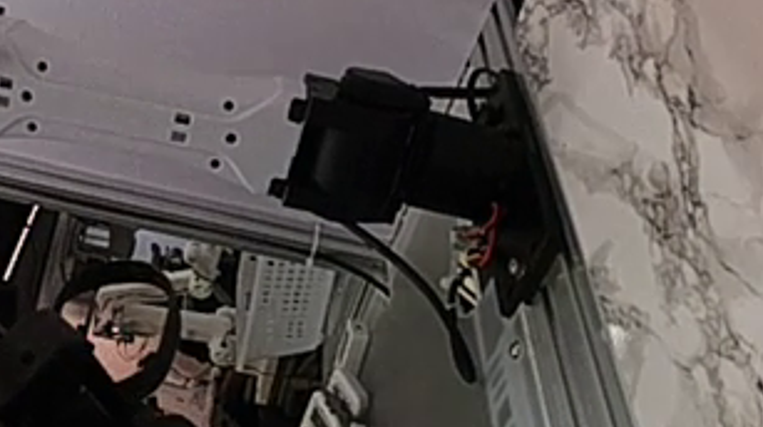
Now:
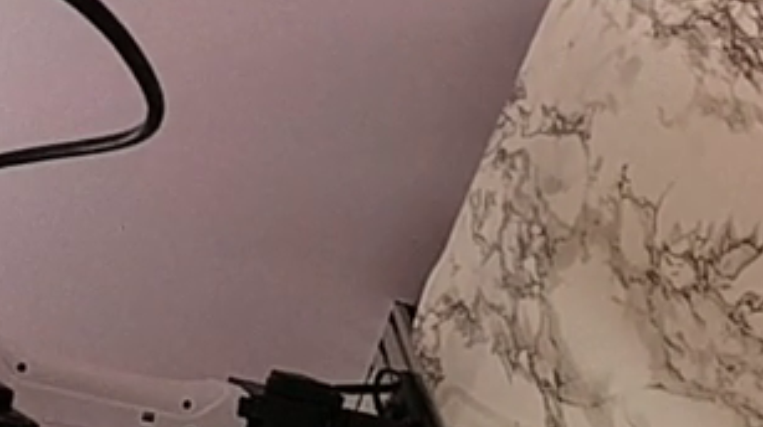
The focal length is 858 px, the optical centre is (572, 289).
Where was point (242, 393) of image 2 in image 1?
[299, 93]
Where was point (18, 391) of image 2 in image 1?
[40, 101]
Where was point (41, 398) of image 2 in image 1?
[59, 100]
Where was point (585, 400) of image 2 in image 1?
[726, 130]
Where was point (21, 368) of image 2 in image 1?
[41, 68]
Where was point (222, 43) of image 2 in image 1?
out of view
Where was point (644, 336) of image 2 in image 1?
out of view
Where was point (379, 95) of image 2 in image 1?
out of view
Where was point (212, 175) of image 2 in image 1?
out of view
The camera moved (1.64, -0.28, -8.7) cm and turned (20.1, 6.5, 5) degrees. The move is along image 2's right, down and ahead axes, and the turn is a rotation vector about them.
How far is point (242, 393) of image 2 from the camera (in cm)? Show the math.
In image 1: (299, 93)
Lens distortion: too large to triangulate
Estimated depth ≈ 52.1 cm
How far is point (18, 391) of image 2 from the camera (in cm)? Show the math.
In image 1: (40, 101)
Lens distortion: too large to triangulate
Estimated depth ≈ 41.8 cm
